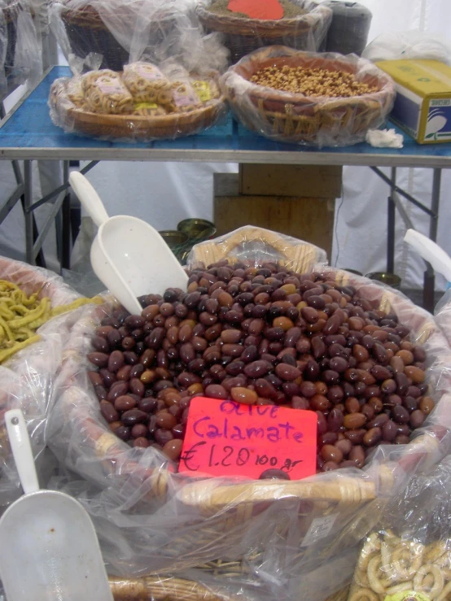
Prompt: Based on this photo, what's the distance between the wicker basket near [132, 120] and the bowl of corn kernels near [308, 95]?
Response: Straight line: 0.37 meters.

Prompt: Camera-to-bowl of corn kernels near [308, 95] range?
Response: About 1.84 meters from the camera.

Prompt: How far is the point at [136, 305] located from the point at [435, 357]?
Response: Best guess: 0.51 meters.

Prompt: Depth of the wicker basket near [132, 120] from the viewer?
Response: Looks like 1.81 meters.

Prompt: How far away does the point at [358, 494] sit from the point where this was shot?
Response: That's 1.22 meters.

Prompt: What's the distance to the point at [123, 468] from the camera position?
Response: Looks like 1.25 meters.

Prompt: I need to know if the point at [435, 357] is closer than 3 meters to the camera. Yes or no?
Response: yes

